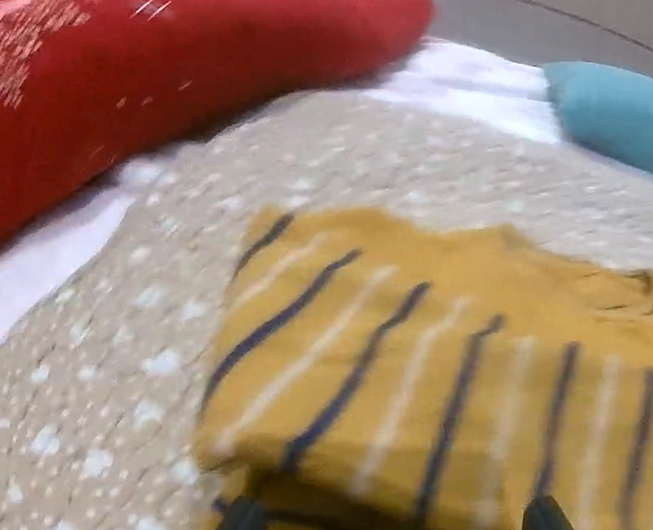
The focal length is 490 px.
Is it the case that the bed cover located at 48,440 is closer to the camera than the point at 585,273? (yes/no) Yes.
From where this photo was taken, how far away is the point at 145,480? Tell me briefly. The point at 145,480 has a depth from the camera of 15.8 cm.
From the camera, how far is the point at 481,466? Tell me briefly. The estimated depth of the point at 481,466 from the camera is 14.0 cm.
